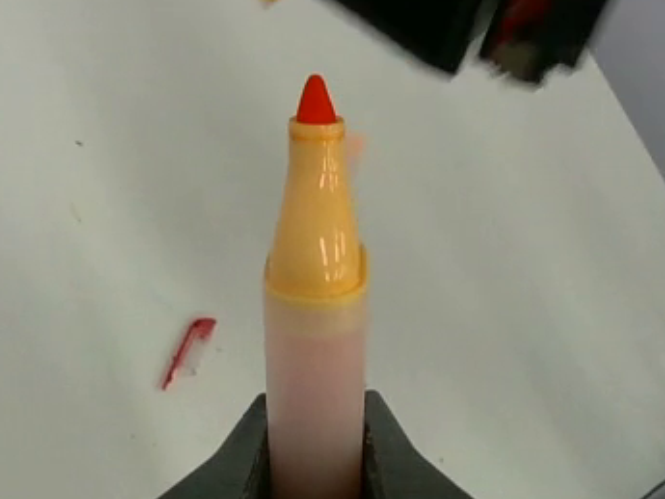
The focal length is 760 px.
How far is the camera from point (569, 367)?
0.559 metres

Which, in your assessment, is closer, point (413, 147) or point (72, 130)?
point (72, 130)

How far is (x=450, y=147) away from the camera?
601 mm

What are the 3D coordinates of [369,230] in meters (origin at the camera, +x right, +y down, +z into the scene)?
(0.025, -0.012, 0.517)

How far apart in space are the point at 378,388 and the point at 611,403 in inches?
8.36

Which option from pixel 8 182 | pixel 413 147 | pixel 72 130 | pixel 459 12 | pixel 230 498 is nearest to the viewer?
pixel 230 498

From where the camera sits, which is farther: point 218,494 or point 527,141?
point 527,141

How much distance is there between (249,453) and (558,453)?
0.454 metres

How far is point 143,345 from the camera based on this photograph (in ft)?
1.302

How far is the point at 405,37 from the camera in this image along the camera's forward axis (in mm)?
172

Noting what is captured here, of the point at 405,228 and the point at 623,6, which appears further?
the point at 623,6

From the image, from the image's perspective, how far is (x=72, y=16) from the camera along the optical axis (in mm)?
472

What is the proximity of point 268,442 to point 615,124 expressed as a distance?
0.715 m

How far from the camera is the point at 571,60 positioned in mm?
151

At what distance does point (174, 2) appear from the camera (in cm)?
52.0

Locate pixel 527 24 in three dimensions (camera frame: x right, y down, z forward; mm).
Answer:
(38, -43, 151)

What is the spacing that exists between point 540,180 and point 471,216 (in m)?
0.103

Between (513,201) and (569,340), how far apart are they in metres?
0.119

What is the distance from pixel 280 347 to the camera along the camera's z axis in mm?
101

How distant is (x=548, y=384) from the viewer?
21.22 inches

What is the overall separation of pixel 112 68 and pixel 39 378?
0.667 feet

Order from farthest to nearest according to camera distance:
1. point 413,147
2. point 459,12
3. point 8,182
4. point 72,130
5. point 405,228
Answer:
point 413,147 > point 405,228 > point 72,130 > point 8,182 > point 459,12

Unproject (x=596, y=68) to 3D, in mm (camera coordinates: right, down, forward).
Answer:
(266, -181, 780)
